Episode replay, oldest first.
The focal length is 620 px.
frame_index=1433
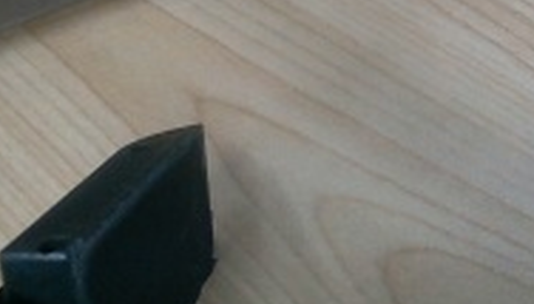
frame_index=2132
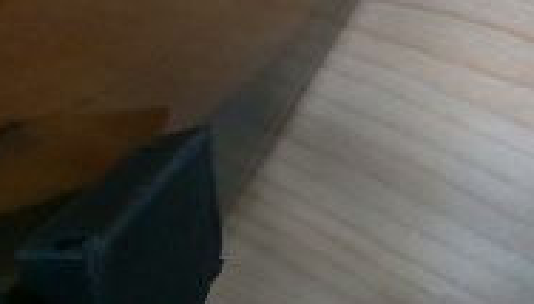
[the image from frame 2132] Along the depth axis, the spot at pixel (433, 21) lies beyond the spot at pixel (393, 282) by 3.5 centimetres.
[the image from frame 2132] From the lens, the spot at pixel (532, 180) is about 12.5 centimetres away.
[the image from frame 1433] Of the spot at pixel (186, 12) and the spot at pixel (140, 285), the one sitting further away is the spot at pixel (186, 12).
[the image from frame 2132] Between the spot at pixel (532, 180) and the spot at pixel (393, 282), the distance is 3.8 centimetres.
